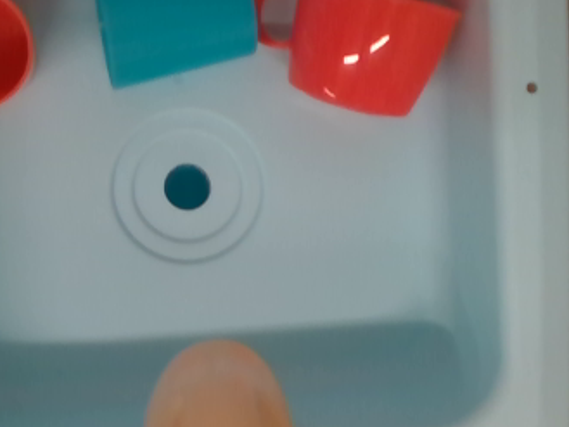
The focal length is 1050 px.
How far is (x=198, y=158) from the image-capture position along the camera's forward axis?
0.41 m

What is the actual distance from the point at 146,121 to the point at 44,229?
0.186 ft

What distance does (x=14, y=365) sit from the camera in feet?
1.32

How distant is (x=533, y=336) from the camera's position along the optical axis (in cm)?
36.9

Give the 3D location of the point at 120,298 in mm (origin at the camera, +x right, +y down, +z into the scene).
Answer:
(-64, 33, 408)

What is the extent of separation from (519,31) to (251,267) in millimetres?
135

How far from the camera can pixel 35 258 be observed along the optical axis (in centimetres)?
40.1

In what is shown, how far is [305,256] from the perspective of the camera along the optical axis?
1.358 feet

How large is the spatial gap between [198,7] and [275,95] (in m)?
0.05

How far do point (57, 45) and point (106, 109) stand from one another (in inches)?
1.18

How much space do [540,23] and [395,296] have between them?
12.2 centimetres

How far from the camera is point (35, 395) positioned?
39.7 cm

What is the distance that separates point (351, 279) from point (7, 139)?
143 mm

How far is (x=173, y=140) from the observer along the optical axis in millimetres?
404

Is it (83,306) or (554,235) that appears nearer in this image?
(554,235)

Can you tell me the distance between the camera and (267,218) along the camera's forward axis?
0.41 m

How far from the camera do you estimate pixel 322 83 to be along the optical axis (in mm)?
369

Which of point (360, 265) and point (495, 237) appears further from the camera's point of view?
point (360, 265)

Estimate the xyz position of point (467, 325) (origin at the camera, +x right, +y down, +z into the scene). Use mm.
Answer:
(68, 42, 397)

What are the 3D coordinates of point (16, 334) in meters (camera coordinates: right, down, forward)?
(-0.103, 0.047, 0.403)

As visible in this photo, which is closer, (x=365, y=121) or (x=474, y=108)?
(x=474, y=108)
